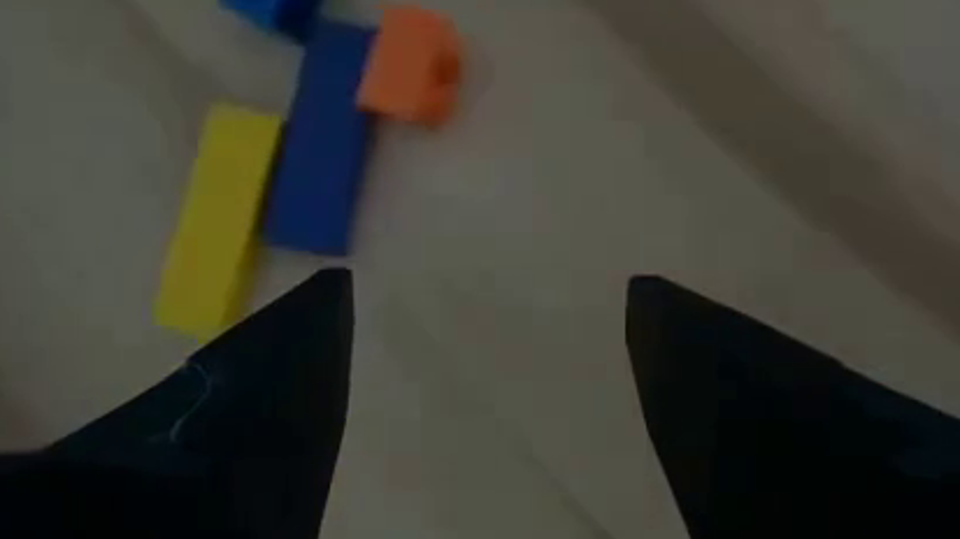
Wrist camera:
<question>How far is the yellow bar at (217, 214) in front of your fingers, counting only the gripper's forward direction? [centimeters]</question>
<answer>12.8 centimeters</answer>
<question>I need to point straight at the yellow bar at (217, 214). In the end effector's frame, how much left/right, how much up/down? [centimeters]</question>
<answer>left: 7.8 centimeters, down: 4.3 centimeters</answer>
